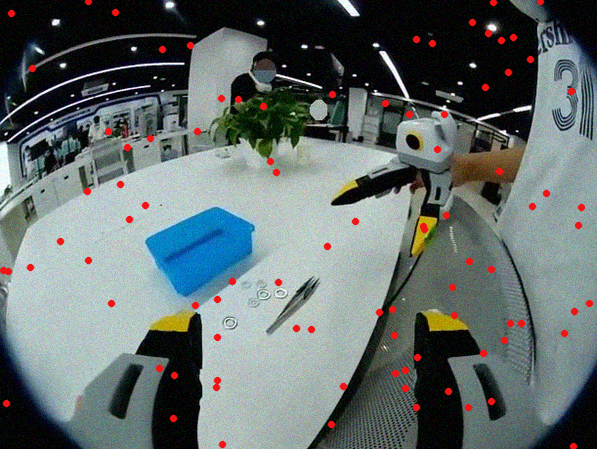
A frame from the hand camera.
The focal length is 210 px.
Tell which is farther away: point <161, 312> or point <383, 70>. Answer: Point <383, 70>
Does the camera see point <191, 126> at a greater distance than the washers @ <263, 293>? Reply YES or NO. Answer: YES
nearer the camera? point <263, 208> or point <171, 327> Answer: Point <171, 327>
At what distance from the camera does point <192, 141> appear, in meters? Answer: 2.613 m
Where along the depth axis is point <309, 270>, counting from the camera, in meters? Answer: 0.334 m
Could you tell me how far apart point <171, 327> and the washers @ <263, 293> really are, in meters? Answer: 0.212 m
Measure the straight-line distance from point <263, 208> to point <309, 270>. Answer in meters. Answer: 0.238 m
